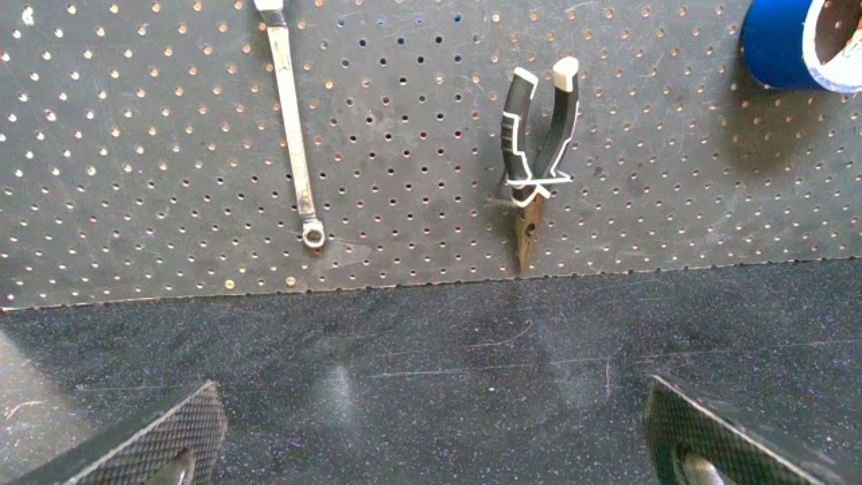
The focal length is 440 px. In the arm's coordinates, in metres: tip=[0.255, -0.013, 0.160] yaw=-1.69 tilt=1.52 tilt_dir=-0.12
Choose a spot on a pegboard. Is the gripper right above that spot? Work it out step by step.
Pegboard: pixel (406, 135)
Where the gripper would land: below the image
Offset right in the image ≈ -0.027 m
Offset up in the image ≈ 0.255 m
Image right, in the arm's axes = (cos(yaw), sin(yaw)) = (cos(-1.69), sin(-1.69)) = (-0.119, -0.993)
Image up, in the arm's axes = (-sin(yaw), cos(yaw)) = (0.993, -0.119)
Move = offset right · image right + offset up · image up = -0.027 · (-0.119, -0.993) + 0.255 · (0.993, -0.119) = (0.256, -0.004) m
Goal = tip + move = (0.255, -0.013) + (0.256, -0.004) = (0.511, -0.017) m
Length of the move = √(0.256² + (-0.004)²) = 0.256 m
Lined up (within 0.02 m)? 0.256 ≥ 0.02, so no
